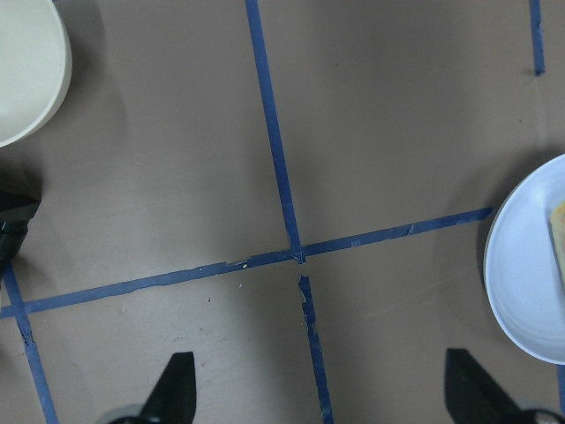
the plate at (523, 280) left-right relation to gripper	Right.
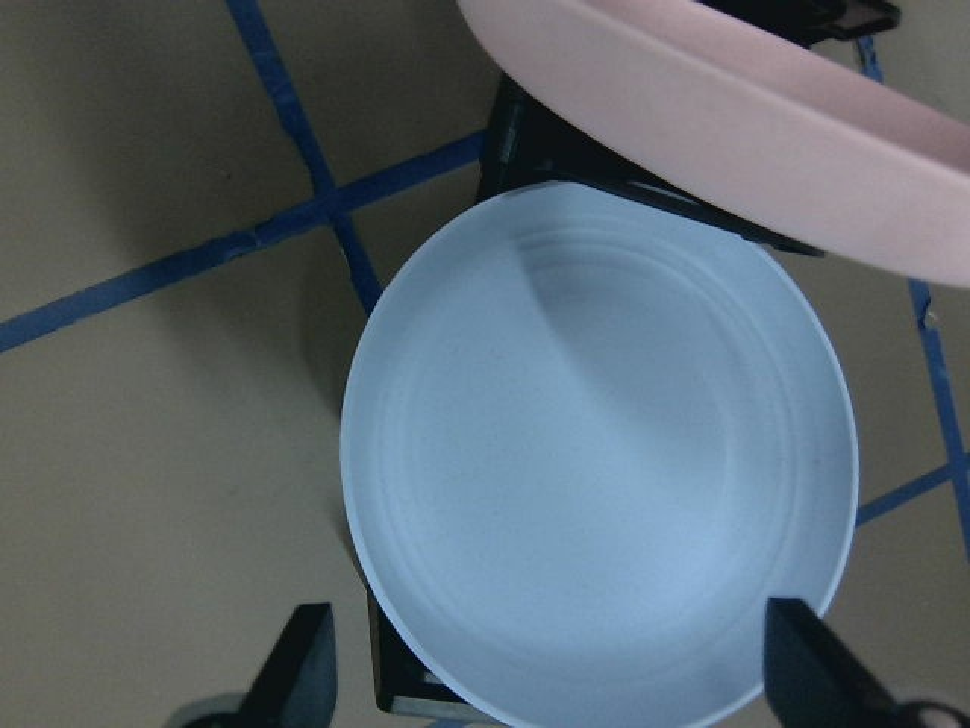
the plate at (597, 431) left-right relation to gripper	Right.
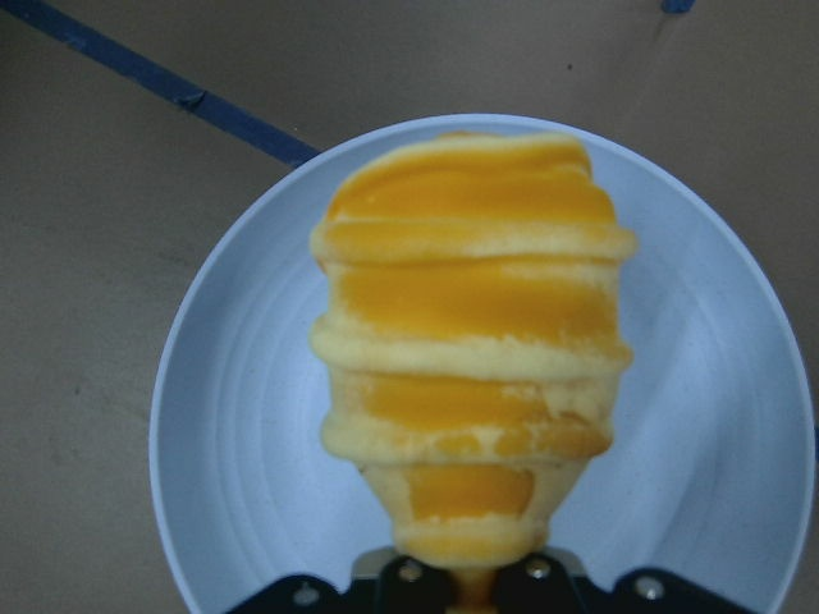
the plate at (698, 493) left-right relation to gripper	Right.
